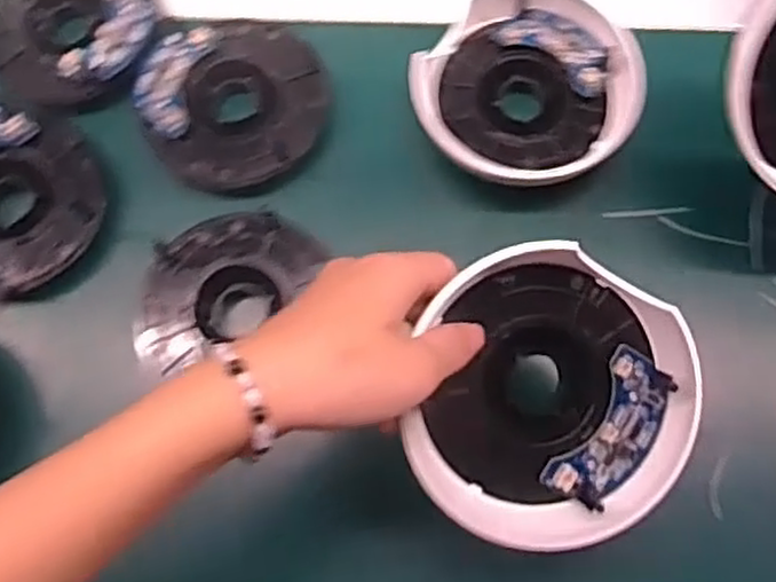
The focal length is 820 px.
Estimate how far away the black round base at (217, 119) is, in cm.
45.2
